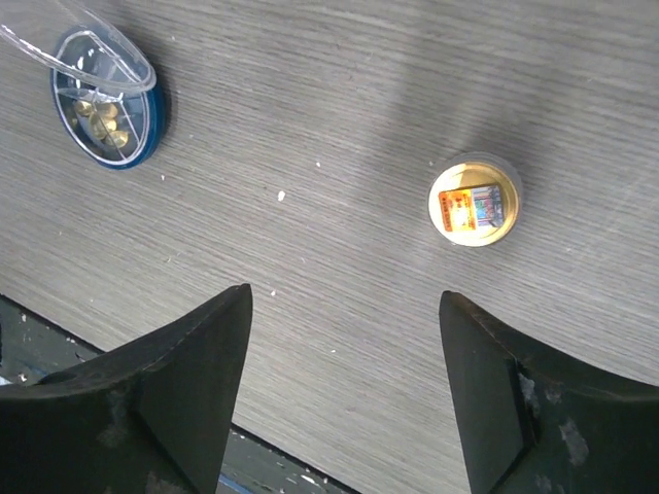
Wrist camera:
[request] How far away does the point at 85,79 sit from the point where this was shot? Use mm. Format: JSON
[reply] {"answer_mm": 249}
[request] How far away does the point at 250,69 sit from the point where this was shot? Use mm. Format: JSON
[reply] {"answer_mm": 219}
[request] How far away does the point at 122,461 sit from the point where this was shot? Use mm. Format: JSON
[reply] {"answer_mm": 72}
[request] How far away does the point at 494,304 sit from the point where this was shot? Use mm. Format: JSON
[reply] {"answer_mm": 211}
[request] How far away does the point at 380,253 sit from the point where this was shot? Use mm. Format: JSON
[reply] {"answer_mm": 227}
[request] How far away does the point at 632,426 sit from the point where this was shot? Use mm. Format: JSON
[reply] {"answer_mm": 44}
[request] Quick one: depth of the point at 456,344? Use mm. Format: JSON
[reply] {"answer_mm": 119}
